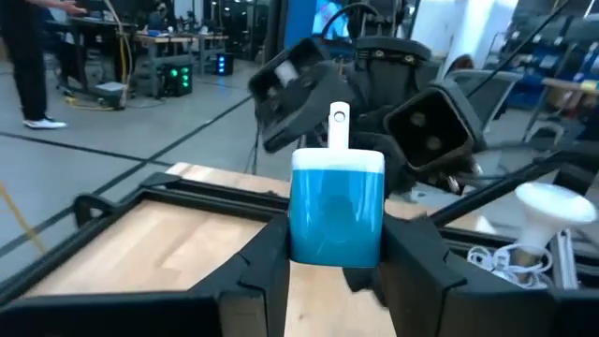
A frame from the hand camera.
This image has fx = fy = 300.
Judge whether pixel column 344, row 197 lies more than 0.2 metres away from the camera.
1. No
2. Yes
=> 1. No
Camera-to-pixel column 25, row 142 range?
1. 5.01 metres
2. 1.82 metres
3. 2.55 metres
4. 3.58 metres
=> 3. 2.55 metres
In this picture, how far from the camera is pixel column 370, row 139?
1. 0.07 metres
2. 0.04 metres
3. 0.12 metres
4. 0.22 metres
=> 4. 0.22 metres
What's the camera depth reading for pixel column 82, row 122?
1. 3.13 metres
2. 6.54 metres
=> 1. 3.13 metres
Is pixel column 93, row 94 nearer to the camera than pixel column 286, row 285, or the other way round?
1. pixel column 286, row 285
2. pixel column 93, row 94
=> 1. pixel column 286, row 285
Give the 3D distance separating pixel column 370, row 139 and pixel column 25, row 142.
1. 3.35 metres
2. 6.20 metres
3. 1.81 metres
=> 1. 3.35 metres
